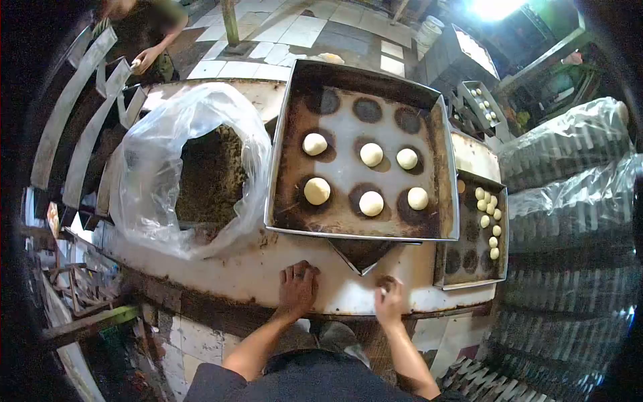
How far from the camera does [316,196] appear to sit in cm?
39.8

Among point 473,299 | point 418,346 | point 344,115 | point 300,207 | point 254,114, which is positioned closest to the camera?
point 254,114

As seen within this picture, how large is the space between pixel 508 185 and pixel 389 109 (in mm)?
2011

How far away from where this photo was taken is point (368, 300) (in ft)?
1.889

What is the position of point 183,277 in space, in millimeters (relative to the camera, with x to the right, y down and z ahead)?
(-454, 195, 472)

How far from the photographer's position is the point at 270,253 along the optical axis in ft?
1.761

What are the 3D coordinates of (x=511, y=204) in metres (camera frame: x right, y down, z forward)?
(1.686, -0.072, 1.426)

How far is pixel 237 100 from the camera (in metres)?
0.256

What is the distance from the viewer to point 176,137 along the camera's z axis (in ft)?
0.816

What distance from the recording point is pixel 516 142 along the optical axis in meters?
1.446

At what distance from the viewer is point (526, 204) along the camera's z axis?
4.185ft

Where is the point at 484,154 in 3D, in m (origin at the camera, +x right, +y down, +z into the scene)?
(0.703, -0.273, 0.750)

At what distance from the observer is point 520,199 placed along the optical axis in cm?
133.3

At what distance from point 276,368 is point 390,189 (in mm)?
652

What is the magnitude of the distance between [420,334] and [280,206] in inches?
71.62

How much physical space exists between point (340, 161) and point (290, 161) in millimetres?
111

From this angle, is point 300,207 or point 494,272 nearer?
point 300,207

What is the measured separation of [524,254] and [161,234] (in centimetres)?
250.8

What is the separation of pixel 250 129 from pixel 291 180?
151 millimetres

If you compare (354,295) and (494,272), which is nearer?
(354,295)

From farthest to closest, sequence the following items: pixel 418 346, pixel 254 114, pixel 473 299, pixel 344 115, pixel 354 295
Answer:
pixel 418 346
pixel 473 299
pixel 354 295
pixel 344 115
pixel 254 114

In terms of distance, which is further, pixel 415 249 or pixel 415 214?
pixel 415 249

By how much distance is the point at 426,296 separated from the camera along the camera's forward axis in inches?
23.74
